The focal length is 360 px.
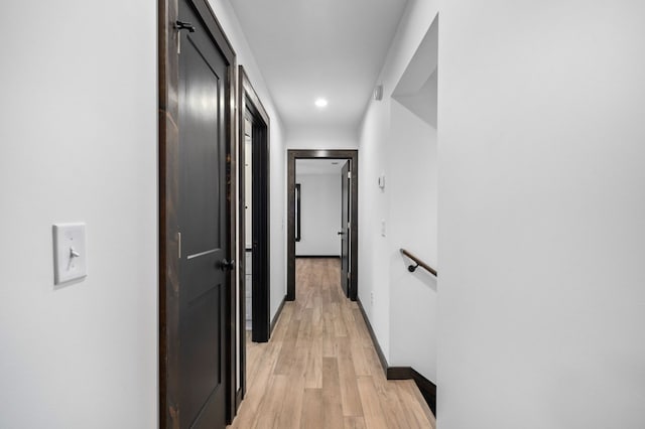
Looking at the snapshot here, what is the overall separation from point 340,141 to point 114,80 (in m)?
4.17

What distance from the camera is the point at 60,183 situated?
737 mm

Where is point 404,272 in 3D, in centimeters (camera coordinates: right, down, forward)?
(59, 42, 263)

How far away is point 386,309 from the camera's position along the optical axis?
280 centimetres

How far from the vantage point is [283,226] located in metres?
4.78

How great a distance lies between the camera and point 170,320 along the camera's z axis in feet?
4.09

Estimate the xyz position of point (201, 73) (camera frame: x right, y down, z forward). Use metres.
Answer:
(-0.53, -0.62, 1.61)

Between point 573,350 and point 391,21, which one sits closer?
point 573,350

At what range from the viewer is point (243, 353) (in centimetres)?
244

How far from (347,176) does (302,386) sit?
135 inches

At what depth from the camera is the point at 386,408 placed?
89.2 inches

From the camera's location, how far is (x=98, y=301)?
0.87 m

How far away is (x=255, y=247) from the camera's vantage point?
3.44 m

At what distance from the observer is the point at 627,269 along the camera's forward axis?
61cm

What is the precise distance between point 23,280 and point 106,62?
1.81 feet

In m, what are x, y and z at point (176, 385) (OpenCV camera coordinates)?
(-0.52, 0.61, 1.29)

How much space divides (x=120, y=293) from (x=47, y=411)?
0.31m

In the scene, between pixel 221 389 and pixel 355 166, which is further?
pixel 355 166

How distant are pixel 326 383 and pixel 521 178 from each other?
7.12 ft

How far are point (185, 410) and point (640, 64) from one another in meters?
1.70

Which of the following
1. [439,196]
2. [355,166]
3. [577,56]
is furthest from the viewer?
[355,166]

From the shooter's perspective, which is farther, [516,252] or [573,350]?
[516,252]

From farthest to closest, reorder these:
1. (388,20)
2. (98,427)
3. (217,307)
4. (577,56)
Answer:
(388,20)
(217,307)
(98,427)
(577,56)
